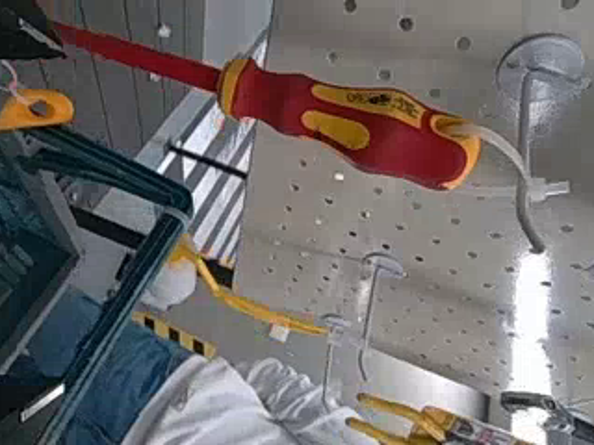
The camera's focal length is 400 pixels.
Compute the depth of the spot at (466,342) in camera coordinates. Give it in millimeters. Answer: 423 millimeters.
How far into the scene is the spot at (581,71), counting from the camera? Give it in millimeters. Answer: 194 millimeters.
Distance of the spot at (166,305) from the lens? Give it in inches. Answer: 13.5 inches.
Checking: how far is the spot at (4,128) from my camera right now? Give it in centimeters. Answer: 20.3 centimeters.
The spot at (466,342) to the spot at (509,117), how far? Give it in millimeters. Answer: 275 millimeters.
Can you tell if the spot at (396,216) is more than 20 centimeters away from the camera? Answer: Yes.
